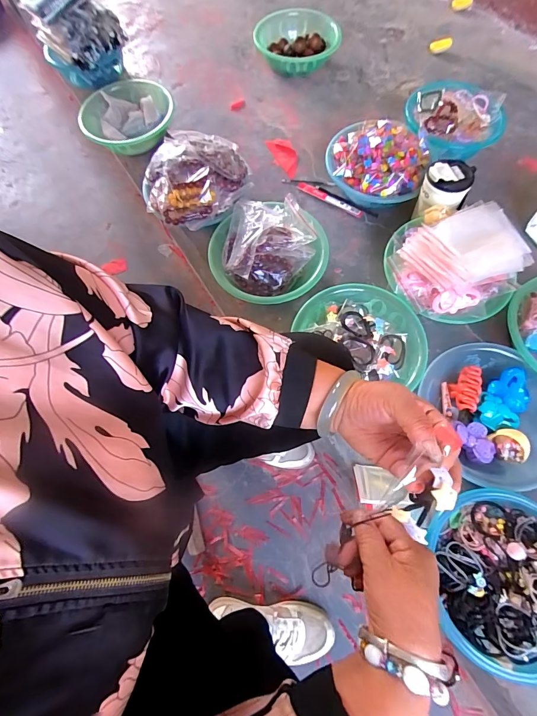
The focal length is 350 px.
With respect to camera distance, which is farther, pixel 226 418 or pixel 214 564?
pixel 214 564

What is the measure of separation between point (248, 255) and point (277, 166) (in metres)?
0.343

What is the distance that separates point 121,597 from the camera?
0.223 m

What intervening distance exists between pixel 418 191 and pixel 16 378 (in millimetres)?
792

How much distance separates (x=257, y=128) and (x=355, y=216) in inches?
15.81

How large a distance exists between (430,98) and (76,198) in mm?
1092

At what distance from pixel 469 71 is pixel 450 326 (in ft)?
2.802

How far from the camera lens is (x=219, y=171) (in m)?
0.727

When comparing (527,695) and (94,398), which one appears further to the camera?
(527,695)

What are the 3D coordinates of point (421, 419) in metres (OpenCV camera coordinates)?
(0.124, 0.050, 0.283)

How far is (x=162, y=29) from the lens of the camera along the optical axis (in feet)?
3.980

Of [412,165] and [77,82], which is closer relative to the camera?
[412,165]

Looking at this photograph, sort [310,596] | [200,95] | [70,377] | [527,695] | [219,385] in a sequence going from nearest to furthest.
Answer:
1. [70,377]
2. [219,385]
3. [527,695]
4. [310,596]
5. [200,95]

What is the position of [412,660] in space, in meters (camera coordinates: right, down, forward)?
(0.100, 0.210, 0.240)

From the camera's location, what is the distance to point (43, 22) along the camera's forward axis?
3.033 feet

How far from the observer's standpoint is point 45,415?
221mm

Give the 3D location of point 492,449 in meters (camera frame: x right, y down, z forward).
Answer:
(0.376, 0.154, 0.583)

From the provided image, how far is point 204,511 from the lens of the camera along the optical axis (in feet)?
2.496

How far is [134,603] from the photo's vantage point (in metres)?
0.227

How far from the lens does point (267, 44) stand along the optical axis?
1.028m

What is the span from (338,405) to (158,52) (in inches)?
54.00

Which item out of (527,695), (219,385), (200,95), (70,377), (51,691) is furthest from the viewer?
(200,95)

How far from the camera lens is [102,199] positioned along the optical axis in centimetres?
115.7
